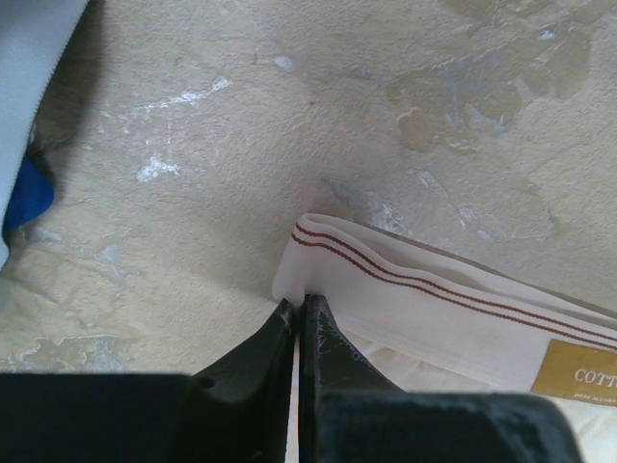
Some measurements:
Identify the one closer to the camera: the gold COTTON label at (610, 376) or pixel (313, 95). pixel (313, 95)
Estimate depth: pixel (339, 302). approximately 150 millimeters
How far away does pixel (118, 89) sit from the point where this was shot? approximately 120 millimeters
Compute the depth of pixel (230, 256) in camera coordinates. approximately 144 millimeters
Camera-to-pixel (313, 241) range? approximately 138 millimeters
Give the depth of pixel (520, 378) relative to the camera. approximately 161 millimeters
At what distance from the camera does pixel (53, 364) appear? approximately 169 millimeters
